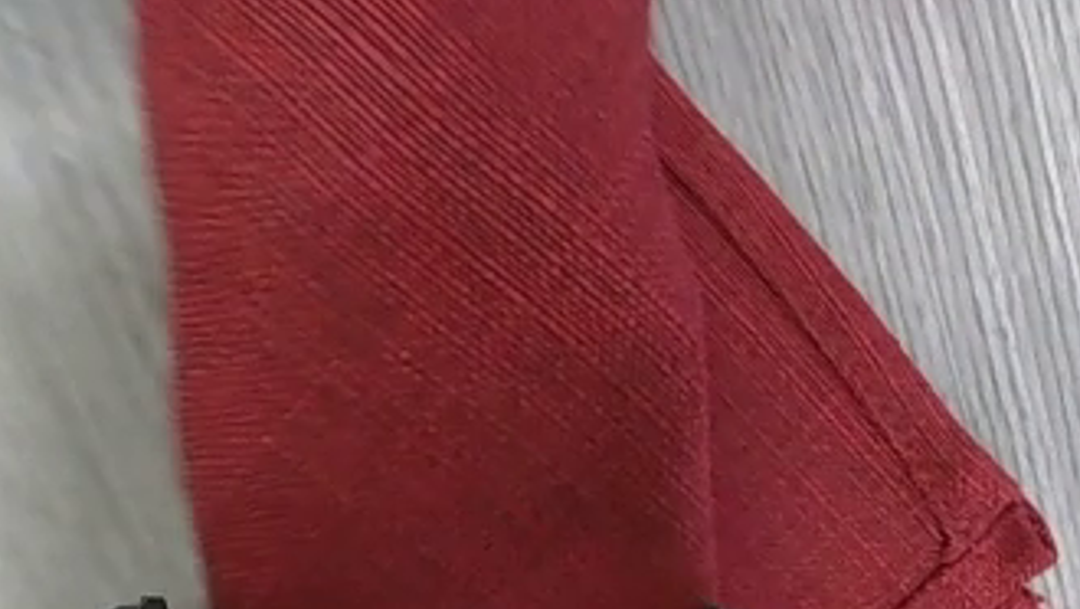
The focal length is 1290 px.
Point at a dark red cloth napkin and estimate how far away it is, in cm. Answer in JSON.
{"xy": [531, 391], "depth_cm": 14.6}
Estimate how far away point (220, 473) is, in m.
0.150
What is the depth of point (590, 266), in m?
0.145
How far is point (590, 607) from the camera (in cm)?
15.2
